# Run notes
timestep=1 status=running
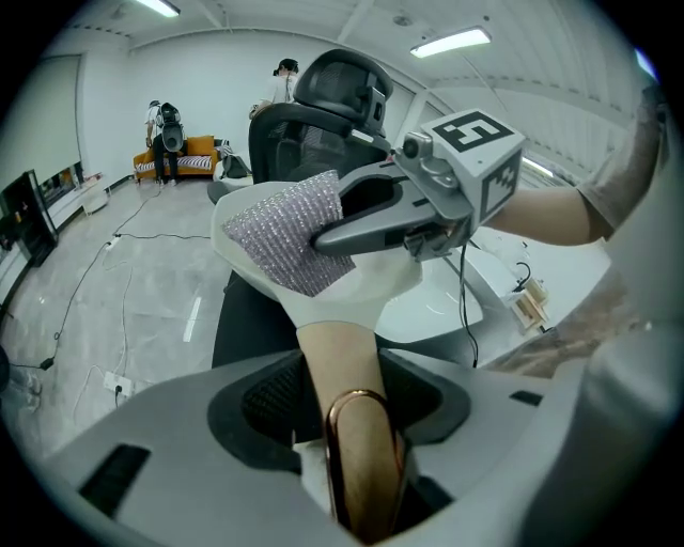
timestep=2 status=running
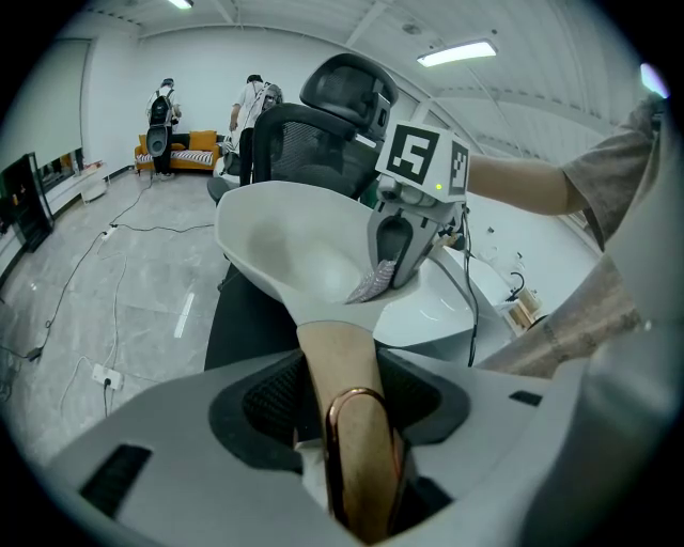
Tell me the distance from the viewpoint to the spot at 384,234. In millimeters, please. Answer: 223 mm.
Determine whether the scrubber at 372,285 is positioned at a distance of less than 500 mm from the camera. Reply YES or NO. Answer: YES.
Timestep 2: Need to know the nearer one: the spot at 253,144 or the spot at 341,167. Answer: The spot at 253,144.
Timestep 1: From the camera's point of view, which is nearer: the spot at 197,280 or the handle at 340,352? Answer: The handle at 340,352.
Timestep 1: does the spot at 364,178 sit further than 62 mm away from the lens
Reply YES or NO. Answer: YES.
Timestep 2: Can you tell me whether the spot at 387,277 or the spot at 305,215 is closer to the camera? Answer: The spot at 387,277.
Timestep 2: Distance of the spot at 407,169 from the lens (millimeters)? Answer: 141 mm.
